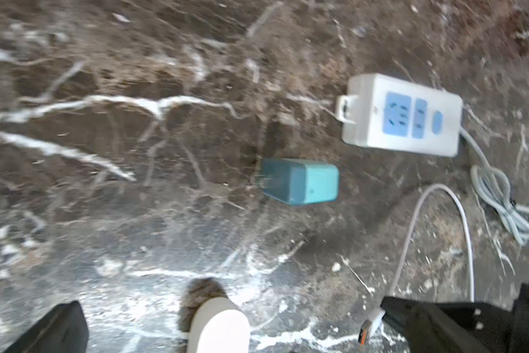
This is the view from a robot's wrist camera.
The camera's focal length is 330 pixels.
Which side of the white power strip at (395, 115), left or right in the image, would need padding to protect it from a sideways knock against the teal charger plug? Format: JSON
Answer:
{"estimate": "left"}
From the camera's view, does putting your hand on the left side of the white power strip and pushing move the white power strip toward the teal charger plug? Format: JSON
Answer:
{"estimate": "no"}
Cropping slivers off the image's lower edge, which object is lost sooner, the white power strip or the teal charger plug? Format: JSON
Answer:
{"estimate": "the teal charger plug"}
